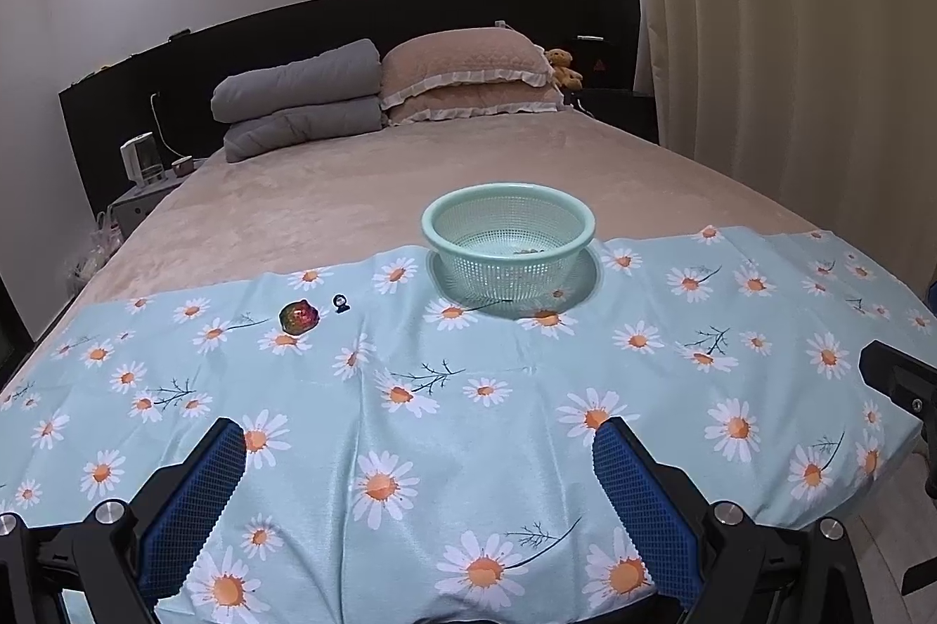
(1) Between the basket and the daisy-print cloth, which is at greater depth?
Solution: the basket
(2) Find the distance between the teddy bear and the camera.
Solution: approx. 167.6 centimeters
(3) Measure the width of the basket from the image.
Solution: approx. 17.4 centimeters
